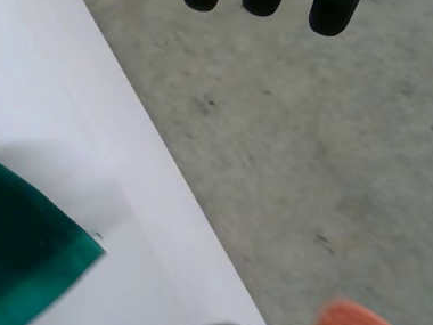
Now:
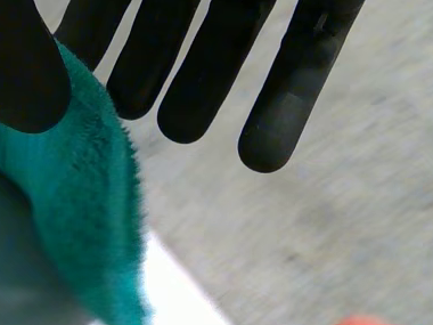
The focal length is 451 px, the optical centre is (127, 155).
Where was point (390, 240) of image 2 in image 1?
[424, 243]
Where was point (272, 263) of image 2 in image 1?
[301, 241]
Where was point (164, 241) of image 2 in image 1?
[202, 198]
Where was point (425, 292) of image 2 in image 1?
out of view
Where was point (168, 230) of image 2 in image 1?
[208, 189]
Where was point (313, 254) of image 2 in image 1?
[343, 241]
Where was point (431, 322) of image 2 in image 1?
out of view
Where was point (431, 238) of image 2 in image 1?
out of view
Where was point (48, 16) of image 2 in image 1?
out of view
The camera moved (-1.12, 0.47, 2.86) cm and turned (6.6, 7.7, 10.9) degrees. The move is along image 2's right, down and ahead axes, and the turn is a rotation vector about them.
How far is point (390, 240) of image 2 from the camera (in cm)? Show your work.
In image 1: (424, 243)
Lens distortion: too large to triangulate
Depth by eye ≈ 47.0 cm
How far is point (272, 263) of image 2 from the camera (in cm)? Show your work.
In image 1: (301, 241)
Lens distortion: small
Without the rotation = (301, 241) rotated by (-6.6, -7.7, -10.9) degrees = (255, 262)
Disparity in x = 255 − 272 = -17 px
Pixels from centre = 255 − 127 = 128 px
Depth = (focal length × move right − pixels from centre × move ahead) ÷ disparity = (451 × (-1.12) − 128 × 2.86) ÷ (-17) = (-505.12 − 366.08) ÷ (-17) = -871.2 ÷ (-17) = 51.2 cm
